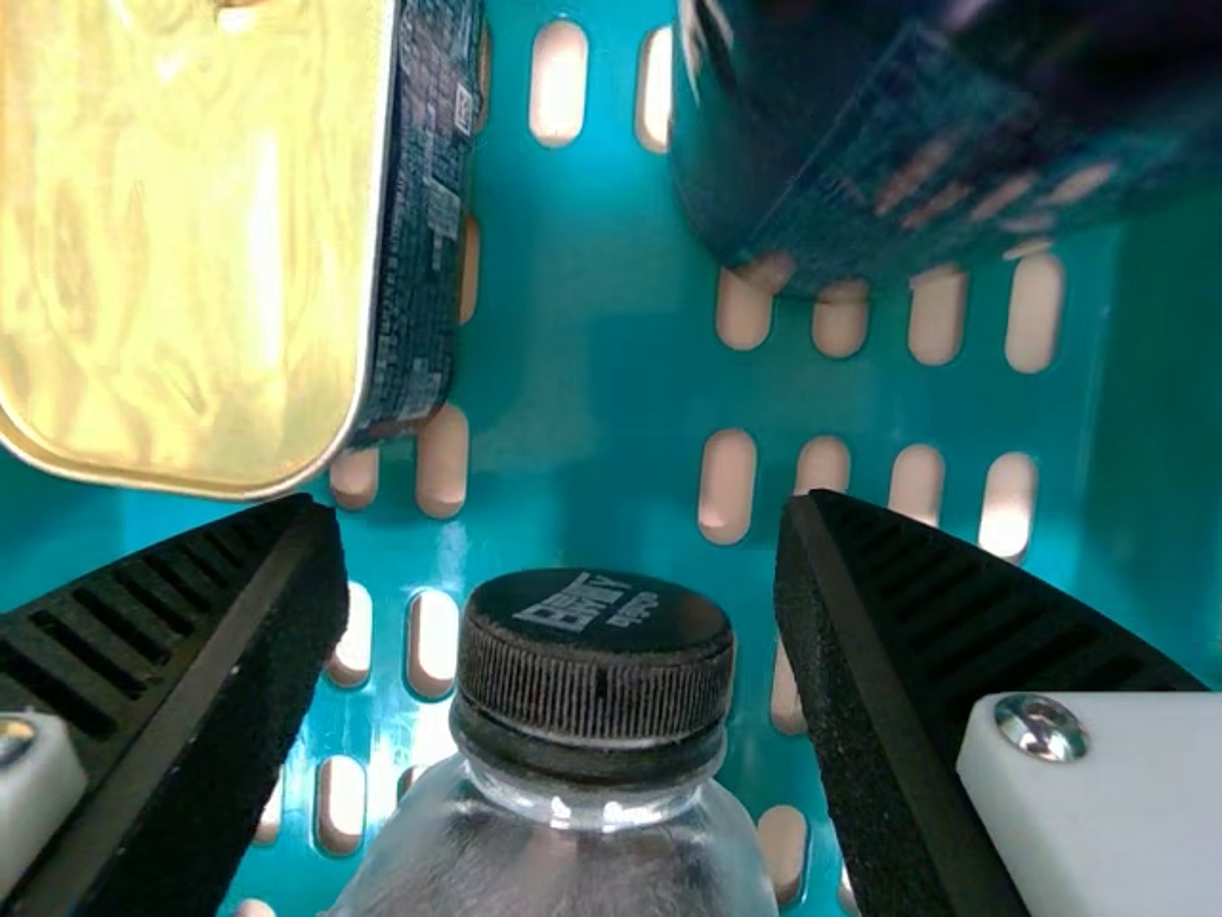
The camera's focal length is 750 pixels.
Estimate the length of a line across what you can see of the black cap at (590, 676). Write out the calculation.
Real size ≈ 3.7 cm
Edges: (459, 661), (728, 693)
Size in pixels = √((728 - 459)² + (693 - 661)²) = 271 px
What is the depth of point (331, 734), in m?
0.16
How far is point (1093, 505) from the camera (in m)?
0.14
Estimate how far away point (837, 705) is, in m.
0.09
